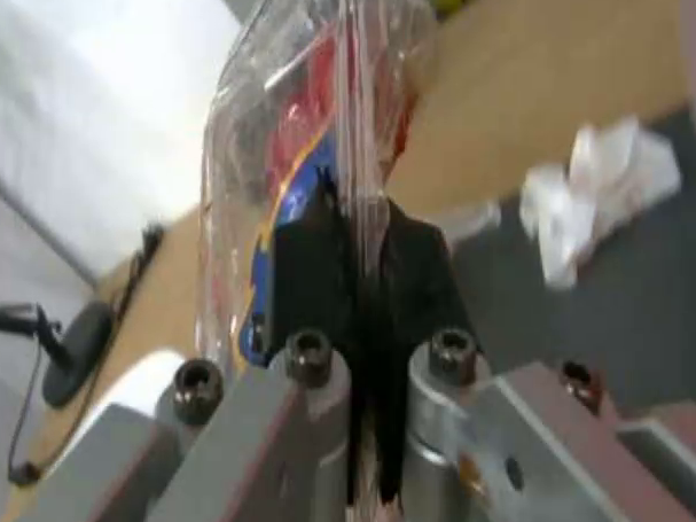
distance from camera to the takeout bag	No takeout bag visible
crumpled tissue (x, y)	(599, 191)
